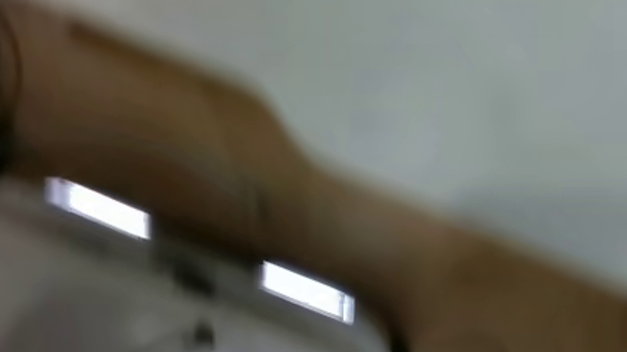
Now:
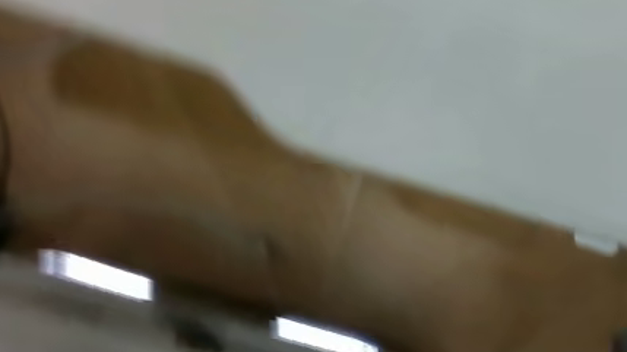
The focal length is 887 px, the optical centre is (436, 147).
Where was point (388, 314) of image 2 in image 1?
[364, 269]
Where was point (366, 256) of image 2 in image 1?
[349, 213]
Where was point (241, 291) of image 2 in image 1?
[229, 234]
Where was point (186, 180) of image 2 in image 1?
[186, 124]
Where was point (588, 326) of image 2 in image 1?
[549, 299]
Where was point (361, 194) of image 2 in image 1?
hidden
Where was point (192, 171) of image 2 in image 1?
[192, 116]
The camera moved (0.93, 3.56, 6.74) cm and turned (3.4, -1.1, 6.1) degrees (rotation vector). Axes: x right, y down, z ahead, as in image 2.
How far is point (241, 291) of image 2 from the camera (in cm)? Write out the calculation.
Same point in image 1: (229, 234)
Lens distortion: small
Without the rotation = (229, 234) rotated by (-3.4, 1.1, -6.1) degrees = (258, 308)
Disparity in x = 258 - 241 = 17 px
Pixels from centre = 258 - 436 = -178 px
Depth = (focal length * move right - pixels from centre * move ahead) / disparity = (887 * 0.93 - (-178) * 6.74) / 17 = (824.91 - (-1199.72)) / 17 = 2024.63 / 17 = 119.1 cm
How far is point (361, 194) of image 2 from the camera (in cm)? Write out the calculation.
Same point in image 1: hidden, so can't triangulate
Depth ~ 120.0 cm
